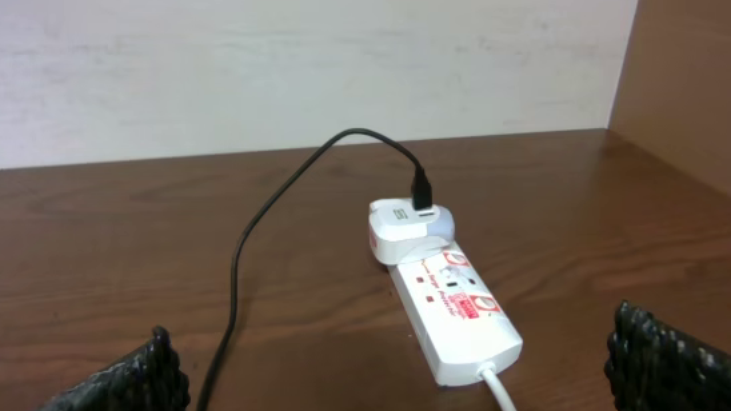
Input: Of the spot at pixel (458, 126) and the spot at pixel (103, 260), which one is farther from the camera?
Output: the spot at pixel (458, 126)
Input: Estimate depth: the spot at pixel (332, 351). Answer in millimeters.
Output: 306 mm
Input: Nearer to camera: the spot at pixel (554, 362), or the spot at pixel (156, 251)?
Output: the spot at pixel (554, 362)
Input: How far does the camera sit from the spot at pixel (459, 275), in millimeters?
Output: 338 mm
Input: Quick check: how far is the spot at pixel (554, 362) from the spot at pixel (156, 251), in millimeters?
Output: 351 mm
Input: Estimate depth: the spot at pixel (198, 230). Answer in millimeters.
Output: 439 mm
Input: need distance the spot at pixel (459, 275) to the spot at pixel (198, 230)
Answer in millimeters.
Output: 263 mm
